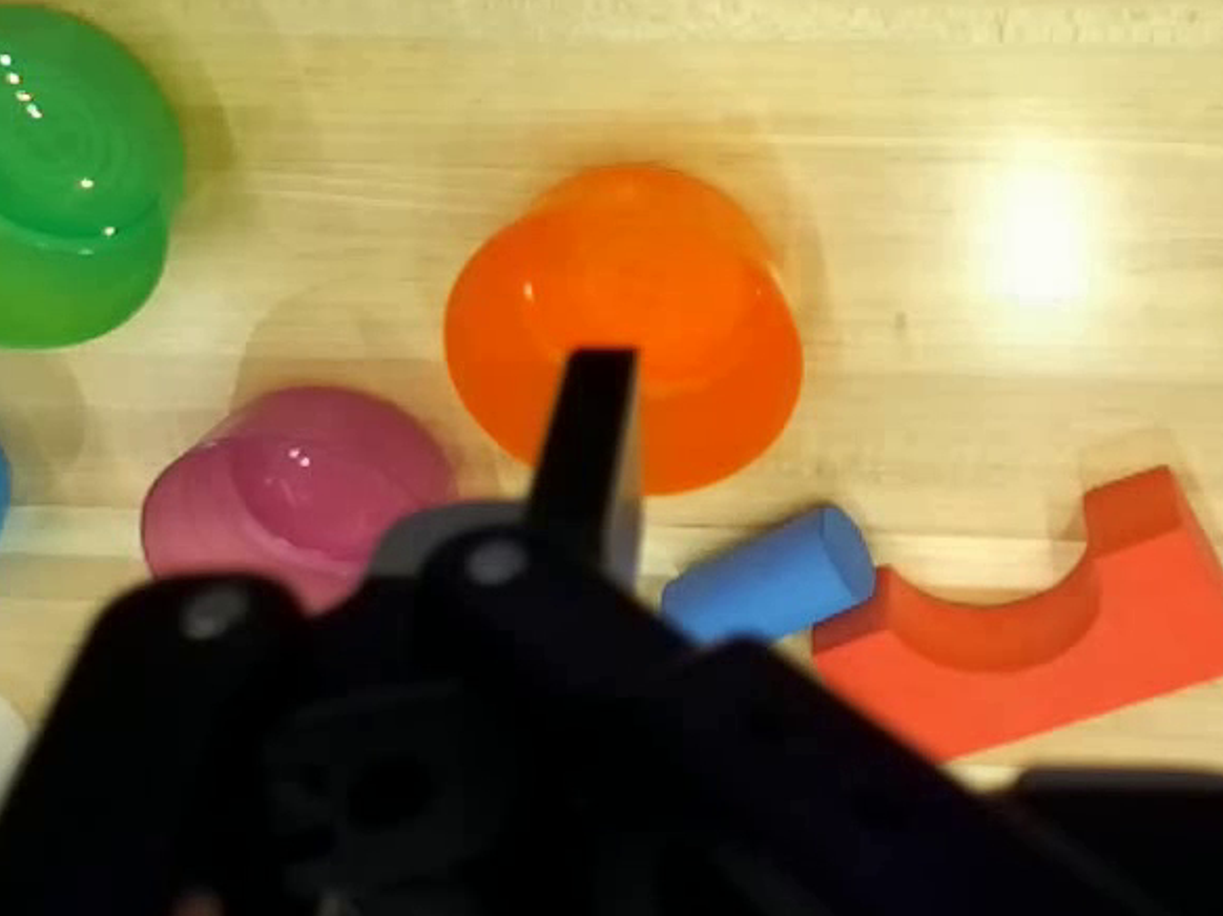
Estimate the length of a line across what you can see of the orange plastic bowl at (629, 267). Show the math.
Physical span ≈ 11.1 cm
Edge pixels: (527, 212), (735, 472)
Span in pixels = sqrt((735 - 527)^2 + (472 - 212)^2) = 333 px
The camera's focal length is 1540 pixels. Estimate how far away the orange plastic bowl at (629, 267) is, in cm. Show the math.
Depth = focal length * physical span / span in pixels = 1540 * 11.1 / 333 = 51.3 cm
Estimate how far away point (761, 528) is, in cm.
59.9
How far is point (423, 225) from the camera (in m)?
0.536
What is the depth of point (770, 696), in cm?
9.2
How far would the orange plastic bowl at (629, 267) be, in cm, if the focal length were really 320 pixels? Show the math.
Depth = focal length * physical span / span in pixels = 320 * 11.1 / 333 = 10.7 cm
